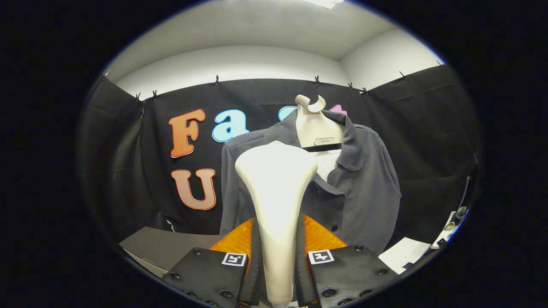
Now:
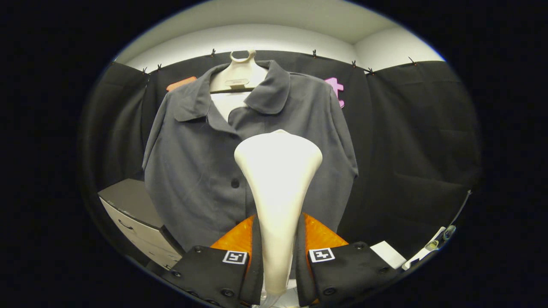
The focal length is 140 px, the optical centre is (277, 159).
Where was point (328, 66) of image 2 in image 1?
[330, 91]
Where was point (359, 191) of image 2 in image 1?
hidden
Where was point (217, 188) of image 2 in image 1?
hidden
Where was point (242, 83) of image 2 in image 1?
[330, 142]
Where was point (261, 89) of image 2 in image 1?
[348, 149]
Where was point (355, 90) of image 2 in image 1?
[356, 113]
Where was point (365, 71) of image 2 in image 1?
[360, 91]
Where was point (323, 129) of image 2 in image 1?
[383, 174]
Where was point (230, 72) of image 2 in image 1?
[308, 126]
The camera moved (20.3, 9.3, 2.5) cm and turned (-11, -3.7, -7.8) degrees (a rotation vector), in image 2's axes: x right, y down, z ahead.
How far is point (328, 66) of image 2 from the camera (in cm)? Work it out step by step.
Match in image 1: (330, 91)
Lens distortion: too large to triangulate
Depth ≈ 82.2 cm
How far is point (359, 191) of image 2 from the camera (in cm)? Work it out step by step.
Match in image 1: hidden, so can't triangulate
Depth ≈ 97.6 cm
